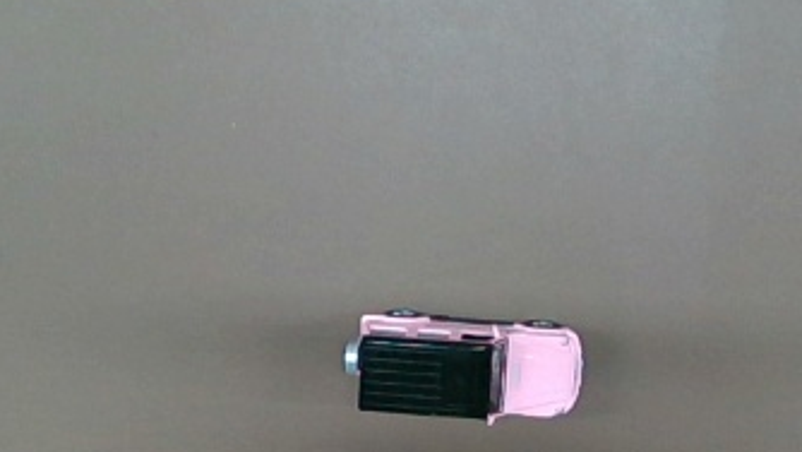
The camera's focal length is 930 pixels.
**What does the pink jeep toy measure lengthwise in millimeters?**
close to 130 mm

**Check whether the width of the pink jeep toy is under 88 mm.**
yes

**What distance is the pink jeep toy from the camera at in millimeters?**
It's about 494 mm away.

